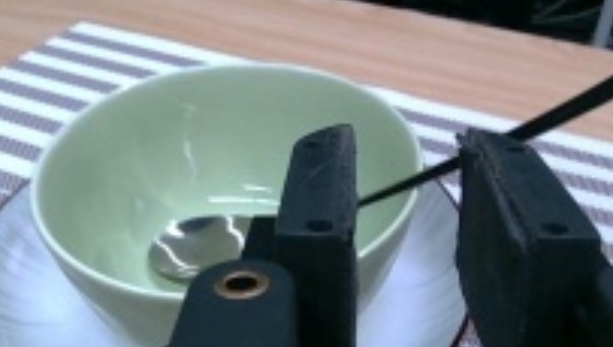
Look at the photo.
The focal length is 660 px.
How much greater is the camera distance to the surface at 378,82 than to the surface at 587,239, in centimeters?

32 centimeters

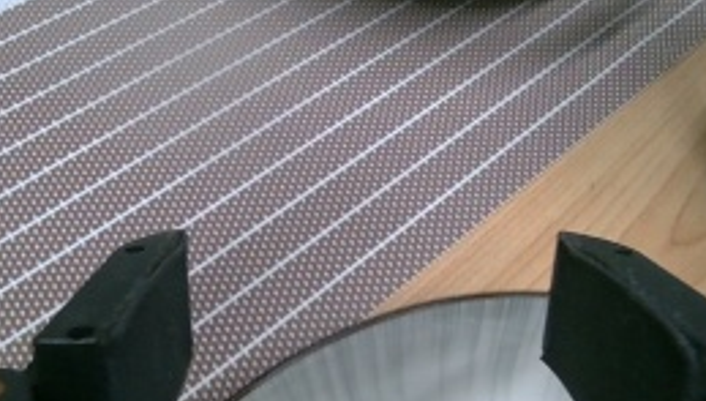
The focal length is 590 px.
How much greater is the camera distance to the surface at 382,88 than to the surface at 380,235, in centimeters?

3 centimeters

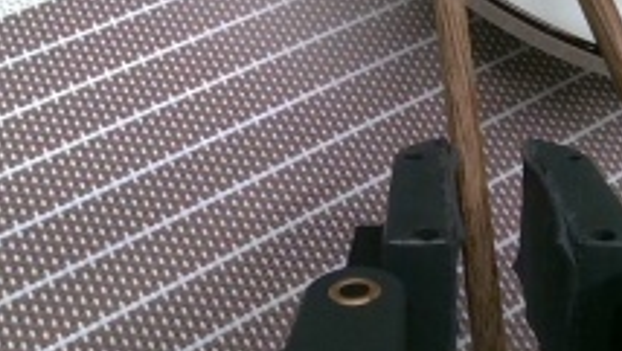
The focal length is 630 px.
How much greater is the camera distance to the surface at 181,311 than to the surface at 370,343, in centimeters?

7 centimeters

